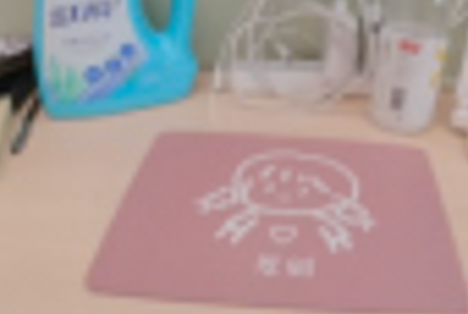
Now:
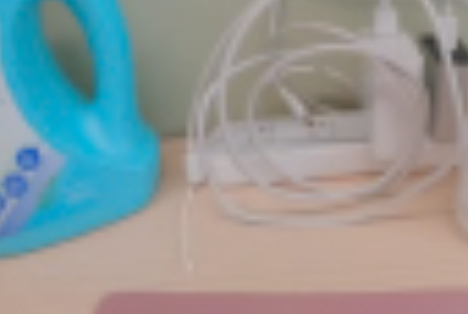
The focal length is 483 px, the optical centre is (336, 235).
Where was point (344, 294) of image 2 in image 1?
[303, 137]
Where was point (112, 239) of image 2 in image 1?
[164, 110]
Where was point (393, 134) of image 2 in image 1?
[337, 63]
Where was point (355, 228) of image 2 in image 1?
[311, 114]
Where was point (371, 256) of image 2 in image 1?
[319, 125]
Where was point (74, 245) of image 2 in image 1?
[138, 112]
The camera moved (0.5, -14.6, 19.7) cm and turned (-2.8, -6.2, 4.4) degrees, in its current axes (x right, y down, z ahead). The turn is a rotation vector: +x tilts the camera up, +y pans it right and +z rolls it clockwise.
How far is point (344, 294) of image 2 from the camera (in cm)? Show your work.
In image 1: (303, 137)
Lens distortion: small
Without the rotation = (303, 137) rotated by (2.8, 6.2, -4.4) degrees = (347, 113)
Parallax in y = 113 - 294 = -181 px
Pixels from centre = 113 - 235 = -122 px
Depth = (focal length * move down - pixels from centre * move ahead) / parallax = (483 * (-14.6) - (-122) * 19.7) / (-181) = (-7051.8 - (-2403.4)) / (-181) = -4648.4 / (-181) = 25.7 cm
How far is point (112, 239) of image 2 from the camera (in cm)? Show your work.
In image 1: (164, 110)
Lens distortion: too large to triangulate
Estimated depth ≈ 29.0 cm
